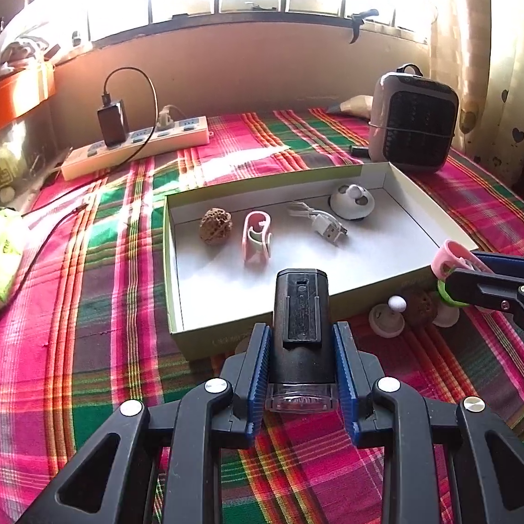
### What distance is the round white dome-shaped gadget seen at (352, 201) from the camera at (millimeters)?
267mm.

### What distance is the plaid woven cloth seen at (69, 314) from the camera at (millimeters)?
178mm.

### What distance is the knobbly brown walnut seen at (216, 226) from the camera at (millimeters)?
223mm.

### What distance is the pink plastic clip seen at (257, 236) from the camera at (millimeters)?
234mm.

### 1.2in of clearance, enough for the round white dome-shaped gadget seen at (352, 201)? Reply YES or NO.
NO.

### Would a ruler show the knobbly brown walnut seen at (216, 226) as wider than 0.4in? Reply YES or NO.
YES.

